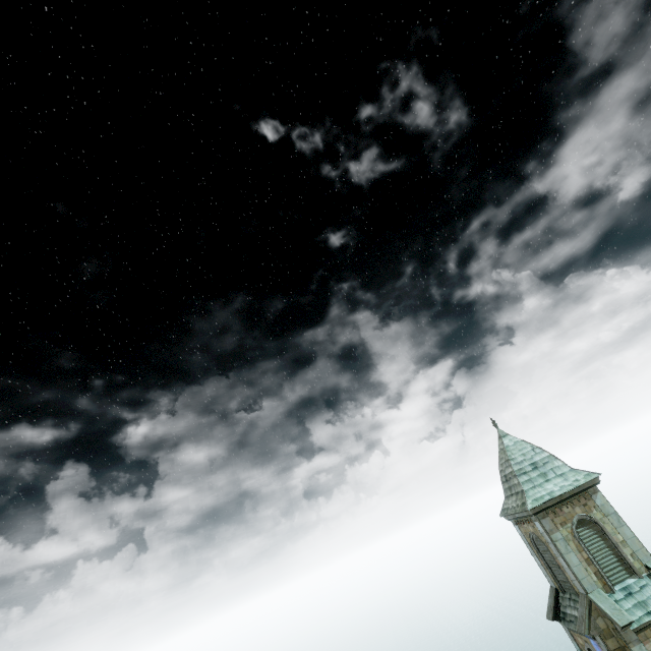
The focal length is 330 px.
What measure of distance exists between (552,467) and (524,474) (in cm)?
214

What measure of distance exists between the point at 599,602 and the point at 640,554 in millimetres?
4255

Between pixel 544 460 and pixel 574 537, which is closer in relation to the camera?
pixel 574 537

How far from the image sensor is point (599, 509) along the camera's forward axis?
21719mm

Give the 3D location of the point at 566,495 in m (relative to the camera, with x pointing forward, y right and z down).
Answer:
(22.14, 16.36, 11.59)

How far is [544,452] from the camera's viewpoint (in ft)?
81.3

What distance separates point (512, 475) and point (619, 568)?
7.07 meters

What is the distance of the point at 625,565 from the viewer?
2006 cm

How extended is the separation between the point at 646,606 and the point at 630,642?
219 cm

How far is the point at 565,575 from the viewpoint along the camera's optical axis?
21.1 meters

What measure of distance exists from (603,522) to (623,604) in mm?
4230

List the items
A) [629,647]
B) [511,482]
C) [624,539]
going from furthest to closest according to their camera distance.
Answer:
[511,482] > [624,539] > [629,647]

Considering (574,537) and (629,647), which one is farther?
(574,537)

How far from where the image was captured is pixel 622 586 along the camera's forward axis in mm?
19484

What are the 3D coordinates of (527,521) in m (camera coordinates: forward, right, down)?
(23.28, 14.44, 14.01)

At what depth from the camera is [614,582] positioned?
64.5 feet

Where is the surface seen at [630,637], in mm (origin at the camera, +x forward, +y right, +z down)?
(17734, 16598, 16986)

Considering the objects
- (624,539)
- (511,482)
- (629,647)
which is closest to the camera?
(629,647)

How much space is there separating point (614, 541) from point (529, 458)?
20.2 ft

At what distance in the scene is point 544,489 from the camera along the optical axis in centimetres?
2269

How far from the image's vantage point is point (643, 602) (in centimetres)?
1856

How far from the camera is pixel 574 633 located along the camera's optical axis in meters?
21.2
